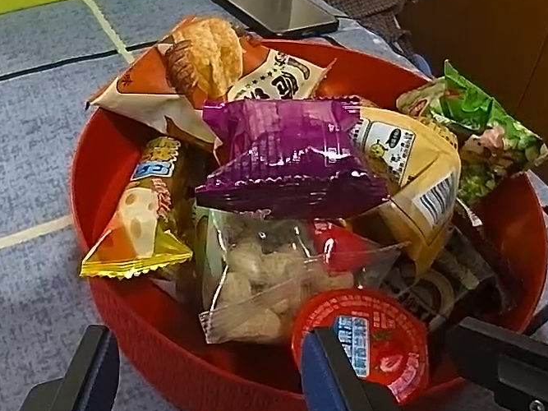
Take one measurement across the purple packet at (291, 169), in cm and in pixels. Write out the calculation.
Physical span ≈ 4.0 cm
Opposite edges: (291, 99), (291, 217)
Apparent span = 217 − 99 = 118 px
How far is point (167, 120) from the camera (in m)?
0.23
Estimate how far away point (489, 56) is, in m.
0.91
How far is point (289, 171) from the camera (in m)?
0.15
